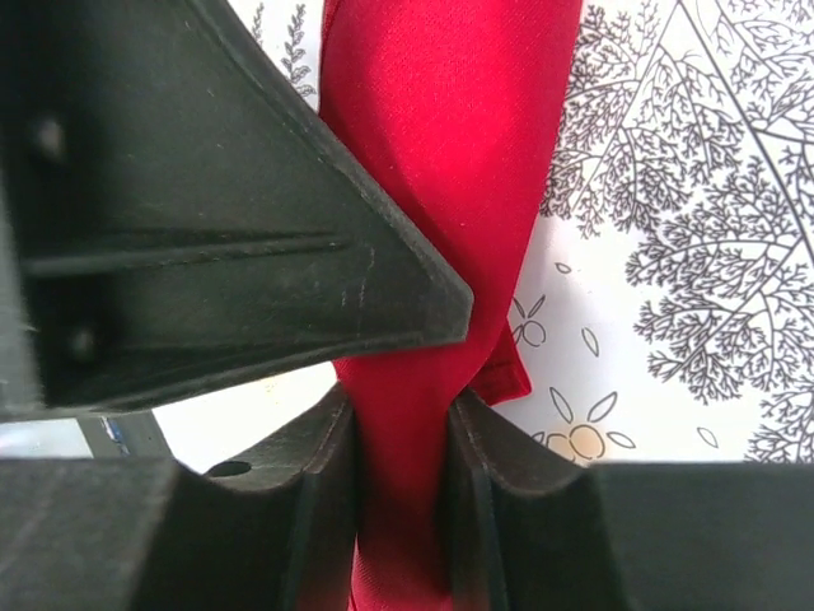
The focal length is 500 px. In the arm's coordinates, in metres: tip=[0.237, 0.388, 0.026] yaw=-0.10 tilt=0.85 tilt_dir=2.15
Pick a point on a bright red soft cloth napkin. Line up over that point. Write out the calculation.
Bright red soft cloth napkin: pixel (445, 92)
Going straight down, the gripper lands at: (423, 365)
Gap right in the image ≈ 0.028 m
Gap up in the image ≈ 0.073 m
Image right, in the arm's axes = (cos(yaw), sin(yaw)) = (cos(-0.10), sin(-0.10)) = (0.995, -0.100)
Image up, in the arm's axes = (-sin(yaw), cos(yaw)) = (0.100, 0.995)
Move = gap right · image right + gap up · image up = 0.028 · (0.995, -0.100) + 0.073 · (0.100, 0.995) = (0.035, 0.070) m
Target = tip + move = (0.237, 0.388) + (0.035, 0.070) = (0.272, 0.458) m
Length of the move = √(0.035² + 0.070²) = 0.078 m
Lined up to begin with (within 0.02 m)? 0.078 ≥ 0.02, so no
